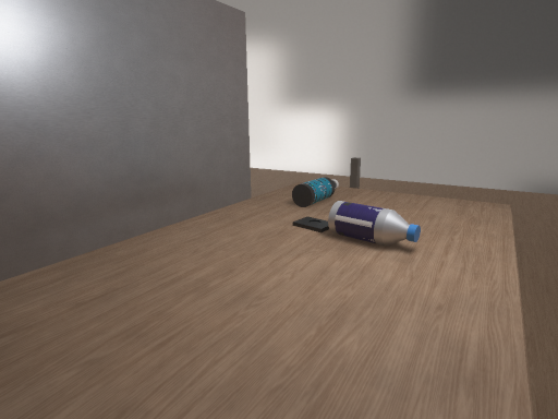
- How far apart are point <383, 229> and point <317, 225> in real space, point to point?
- 16.0 cm
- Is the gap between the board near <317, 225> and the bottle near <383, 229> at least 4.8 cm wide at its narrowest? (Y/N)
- N
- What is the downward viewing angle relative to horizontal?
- 15 degrees
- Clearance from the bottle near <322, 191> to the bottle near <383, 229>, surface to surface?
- 16.9 cm
